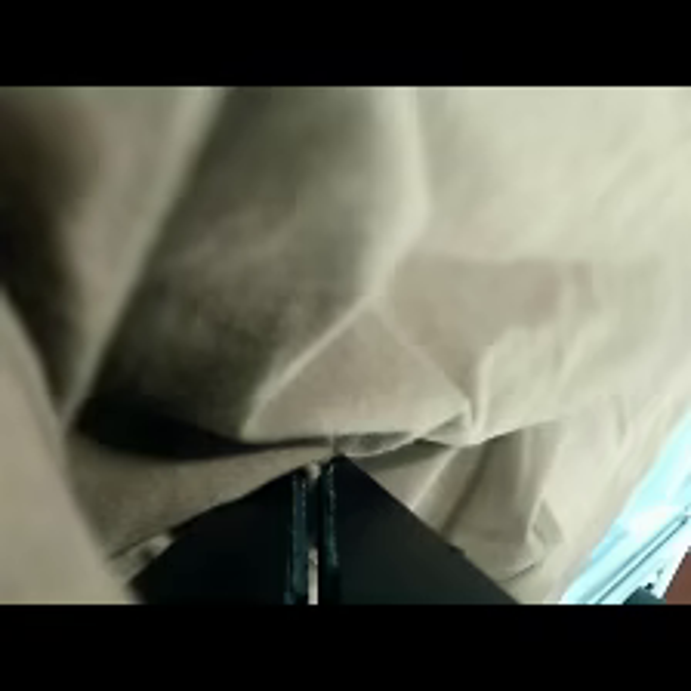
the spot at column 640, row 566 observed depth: 61.5 centimetres
